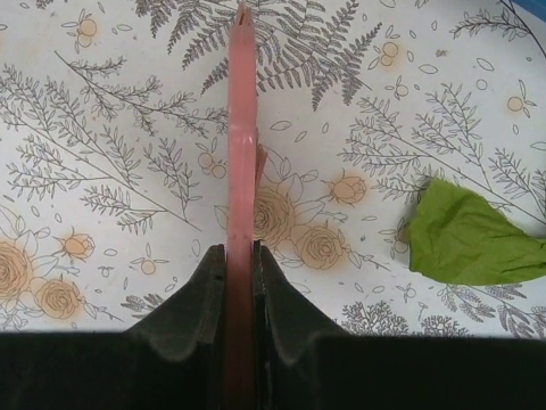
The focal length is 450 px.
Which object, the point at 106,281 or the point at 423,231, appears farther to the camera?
the point at 106,281

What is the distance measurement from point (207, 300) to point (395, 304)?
21.2cm

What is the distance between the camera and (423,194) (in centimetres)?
27.2

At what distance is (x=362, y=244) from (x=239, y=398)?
0.596ft

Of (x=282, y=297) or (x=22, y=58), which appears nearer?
(x=282, y=297)

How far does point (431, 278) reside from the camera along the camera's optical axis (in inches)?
10.06

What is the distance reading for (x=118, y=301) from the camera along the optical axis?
11.13 inches

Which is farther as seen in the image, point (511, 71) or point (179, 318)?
point (511, 71)

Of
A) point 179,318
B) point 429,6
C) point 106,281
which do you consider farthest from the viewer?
point 106,281

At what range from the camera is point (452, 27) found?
0.257 meters

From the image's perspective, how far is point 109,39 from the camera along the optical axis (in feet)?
0.846

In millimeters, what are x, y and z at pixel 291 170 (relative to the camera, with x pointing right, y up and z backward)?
(11, 21, -270)

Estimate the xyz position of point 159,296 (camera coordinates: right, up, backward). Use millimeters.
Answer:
(-72, -58, -282)

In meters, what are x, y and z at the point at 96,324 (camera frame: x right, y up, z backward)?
(-0.116, -0.078, -0.285)

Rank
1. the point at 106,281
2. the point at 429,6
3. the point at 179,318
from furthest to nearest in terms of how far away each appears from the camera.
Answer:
1. the point at 106,281
2. the point at 429,6
3. the point at 179,318

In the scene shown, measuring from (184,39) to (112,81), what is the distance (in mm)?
51

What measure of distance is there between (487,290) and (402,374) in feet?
0.917

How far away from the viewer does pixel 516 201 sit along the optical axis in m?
0.273

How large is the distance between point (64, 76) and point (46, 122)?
0.030 m

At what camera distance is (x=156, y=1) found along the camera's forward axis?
25.5 centimetres

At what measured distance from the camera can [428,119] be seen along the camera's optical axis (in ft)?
0.871

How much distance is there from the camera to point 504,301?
11.12 inches

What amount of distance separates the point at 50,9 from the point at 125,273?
0.547 ft
